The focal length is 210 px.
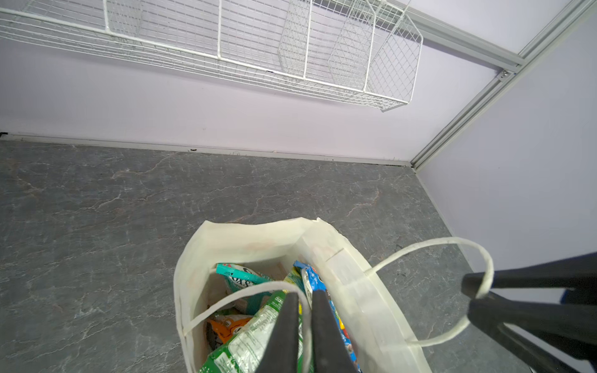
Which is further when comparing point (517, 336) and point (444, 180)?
point (444, 180)

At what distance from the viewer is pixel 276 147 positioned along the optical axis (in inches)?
25.20

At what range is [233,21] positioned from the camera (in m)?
0.372

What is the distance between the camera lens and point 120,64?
394 millimetres

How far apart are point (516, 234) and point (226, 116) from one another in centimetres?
85.5

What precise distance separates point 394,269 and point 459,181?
0.430m

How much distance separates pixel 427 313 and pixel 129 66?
0.802 meters

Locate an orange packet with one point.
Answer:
[224,325]

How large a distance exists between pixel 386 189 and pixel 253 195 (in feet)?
1.444

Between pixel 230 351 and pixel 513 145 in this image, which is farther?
pixel 513 145

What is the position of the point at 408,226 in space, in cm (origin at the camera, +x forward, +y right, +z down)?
(64.2, 33.5, 11.4)

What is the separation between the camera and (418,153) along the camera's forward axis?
0.845 metres

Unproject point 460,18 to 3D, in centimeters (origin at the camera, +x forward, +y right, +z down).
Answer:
(45.4, 35.7, -34.6)

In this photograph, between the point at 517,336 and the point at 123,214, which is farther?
the point at 123,214

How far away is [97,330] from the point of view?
32.1 cm

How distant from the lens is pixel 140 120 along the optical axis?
485 millimetres

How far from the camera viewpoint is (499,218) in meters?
0.632

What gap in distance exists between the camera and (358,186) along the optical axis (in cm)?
66.8
